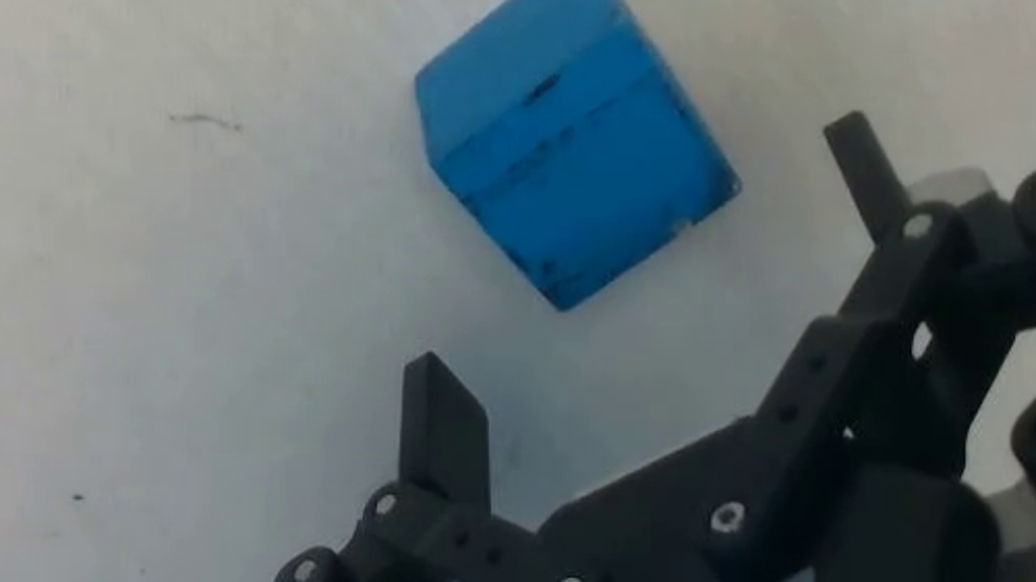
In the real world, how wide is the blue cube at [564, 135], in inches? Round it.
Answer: My estimate is 2 inches.
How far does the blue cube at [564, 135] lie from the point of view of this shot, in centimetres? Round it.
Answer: 26 centimetres or so.
